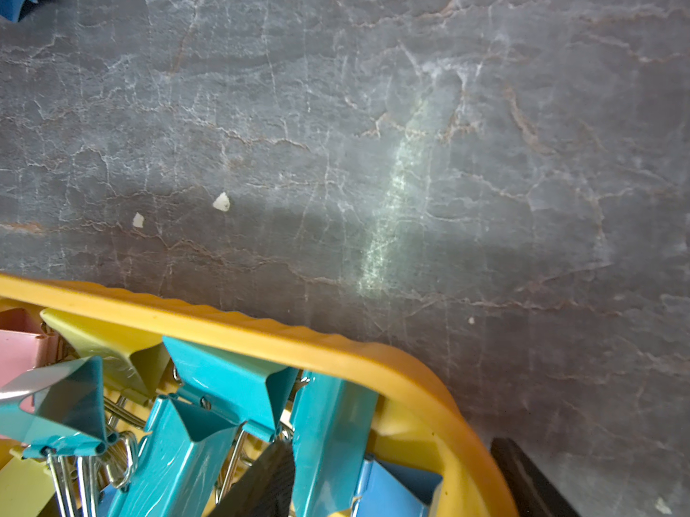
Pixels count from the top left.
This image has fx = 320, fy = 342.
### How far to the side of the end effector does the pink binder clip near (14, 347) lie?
16.2 cm left

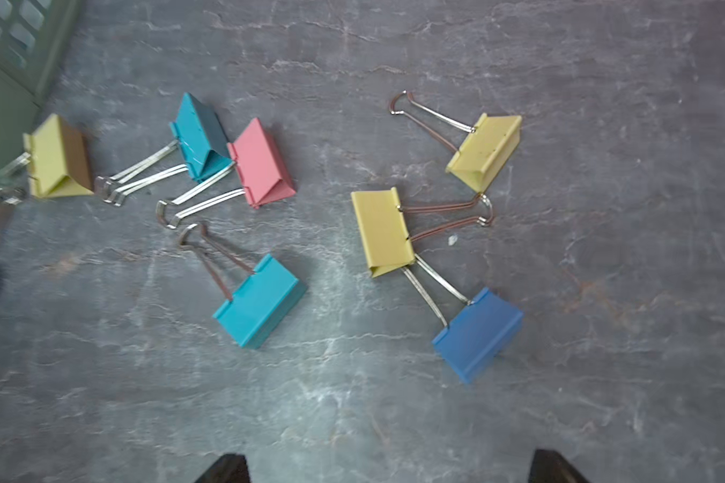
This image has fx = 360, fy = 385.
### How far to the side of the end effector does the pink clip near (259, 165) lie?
8.9 cm left

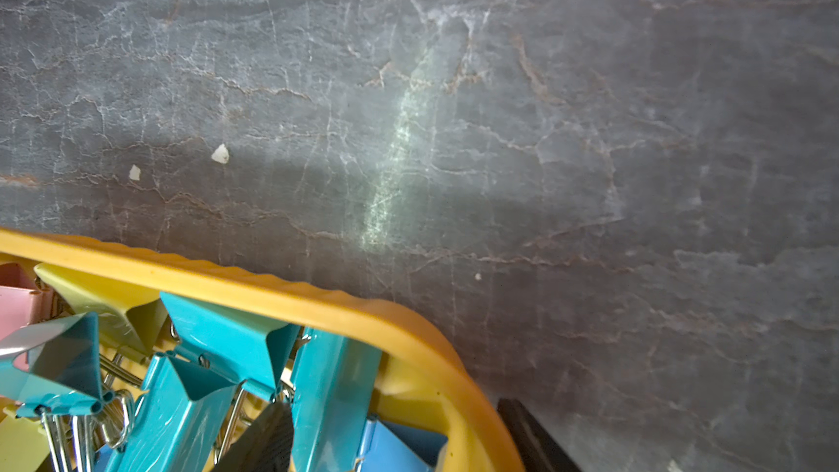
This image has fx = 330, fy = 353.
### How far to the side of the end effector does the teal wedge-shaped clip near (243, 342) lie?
5.3 cm left

